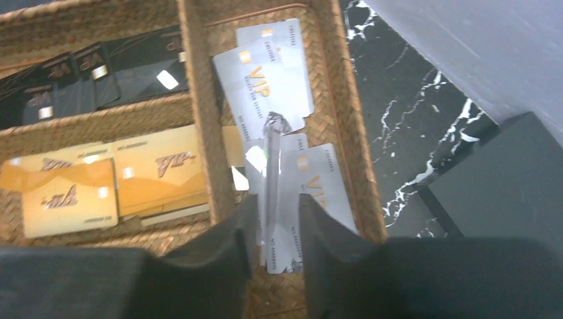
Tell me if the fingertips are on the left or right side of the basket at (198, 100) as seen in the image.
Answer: right
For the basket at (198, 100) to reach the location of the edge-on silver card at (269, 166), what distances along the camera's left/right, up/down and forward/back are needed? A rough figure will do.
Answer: right by 44 mm / down by 44 mm / forward by 46 mm
